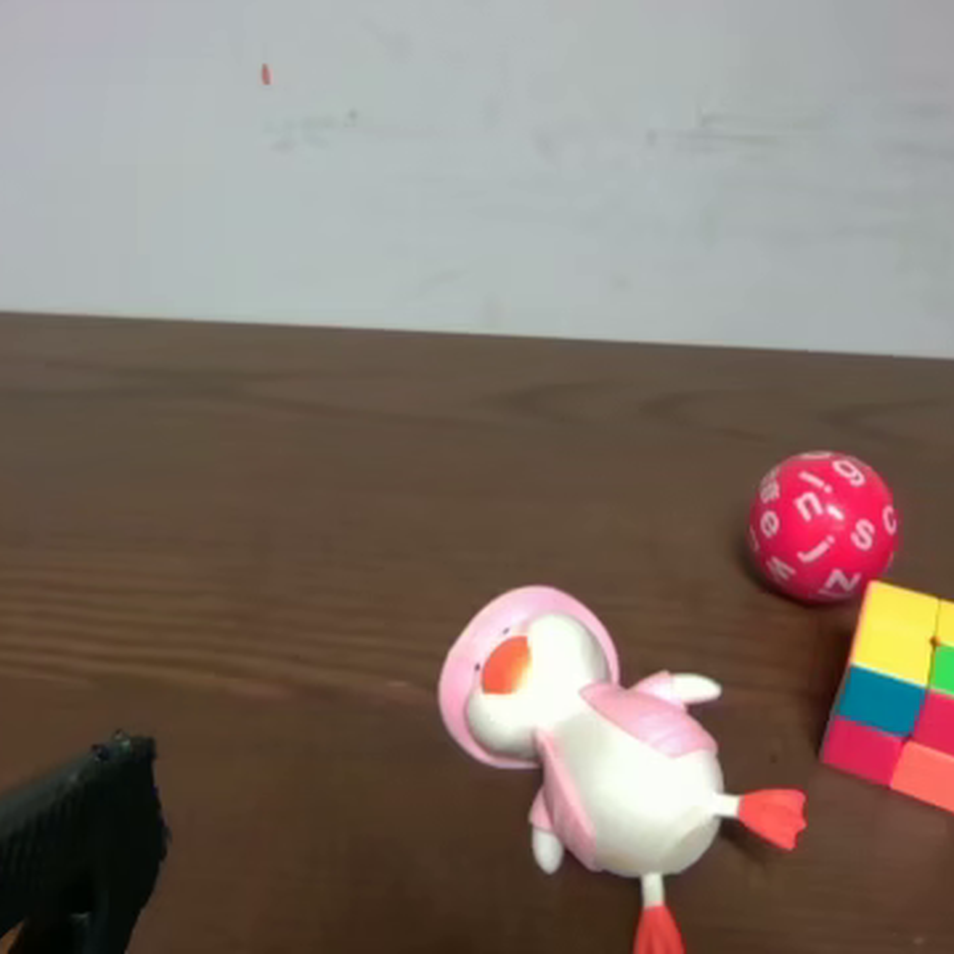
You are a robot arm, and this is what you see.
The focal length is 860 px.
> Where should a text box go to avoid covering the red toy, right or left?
left
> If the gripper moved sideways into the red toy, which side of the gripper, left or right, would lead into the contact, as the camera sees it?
right
